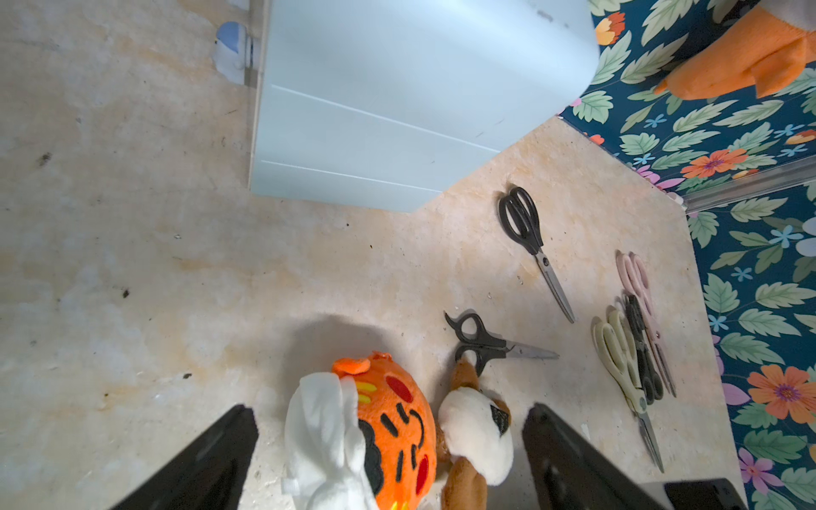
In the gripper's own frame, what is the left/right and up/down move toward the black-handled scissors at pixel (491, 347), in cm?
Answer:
It's 9.3 centimetres to the right and 10.9 centimetres down in the gripper's frame.
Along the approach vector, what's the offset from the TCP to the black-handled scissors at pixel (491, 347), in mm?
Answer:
Around 145 millimetres to go.
